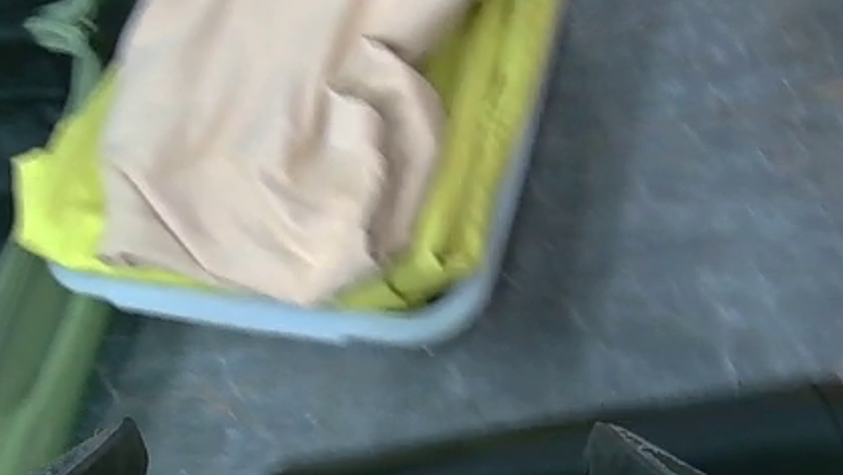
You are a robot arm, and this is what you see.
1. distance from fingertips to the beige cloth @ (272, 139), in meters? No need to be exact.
About 0.27 m straight-line.
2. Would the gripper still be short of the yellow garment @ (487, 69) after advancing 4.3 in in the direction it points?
Yes.
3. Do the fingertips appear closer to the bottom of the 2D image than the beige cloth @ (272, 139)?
Yes.
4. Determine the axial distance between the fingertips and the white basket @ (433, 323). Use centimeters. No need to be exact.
I'd say 16 cm.
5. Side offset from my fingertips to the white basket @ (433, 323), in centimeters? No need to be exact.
Roughly 3 cm right.
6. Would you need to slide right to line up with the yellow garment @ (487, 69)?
Yes.
